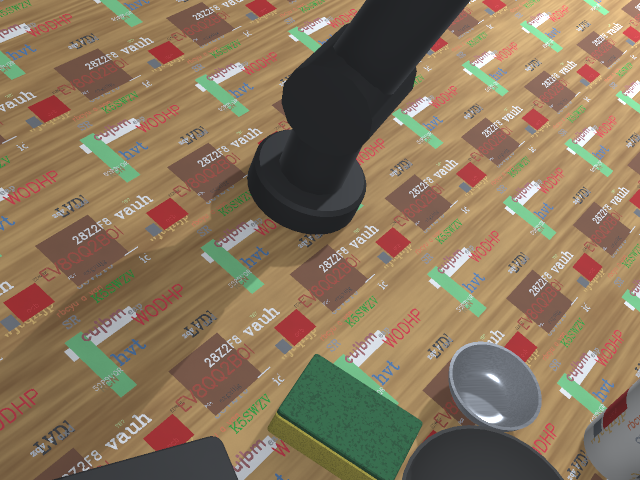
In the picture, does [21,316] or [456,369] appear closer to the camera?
[21,316]

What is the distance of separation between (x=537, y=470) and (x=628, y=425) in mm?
89

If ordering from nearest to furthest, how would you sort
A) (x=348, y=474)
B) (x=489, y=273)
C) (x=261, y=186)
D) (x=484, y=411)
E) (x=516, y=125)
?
(x=348, y=474) → (x=484, y=411) → (x=261, y=186) → (x=489, y=273) → (x=516, y=125)

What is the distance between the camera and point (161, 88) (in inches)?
38.28

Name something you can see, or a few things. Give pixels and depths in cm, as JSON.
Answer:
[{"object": "bowl", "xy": [494, 387], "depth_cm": 85.9}]

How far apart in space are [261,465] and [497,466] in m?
0.201

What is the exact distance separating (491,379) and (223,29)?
49.8 centimetres

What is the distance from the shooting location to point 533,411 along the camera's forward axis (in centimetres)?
82.8

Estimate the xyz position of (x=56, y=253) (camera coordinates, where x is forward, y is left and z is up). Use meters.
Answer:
(0.802, 0.225, -0.012)

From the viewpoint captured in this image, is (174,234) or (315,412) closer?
(315,412)

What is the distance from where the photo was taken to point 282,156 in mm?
901

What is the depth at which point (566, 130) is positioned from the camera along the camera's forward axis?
1.157 m

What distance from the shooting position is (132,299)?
79.7 cm

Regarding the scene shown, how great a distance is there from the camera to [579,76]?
124.4cm

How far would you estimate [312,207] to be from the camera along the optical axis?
884mm

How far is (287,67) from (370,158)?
0.492 feet

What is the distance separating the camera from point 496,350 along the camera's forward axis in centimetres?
85.9

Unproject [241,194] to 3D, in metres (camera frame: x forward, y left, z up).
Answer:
(0.914, 0.076, 0.044)
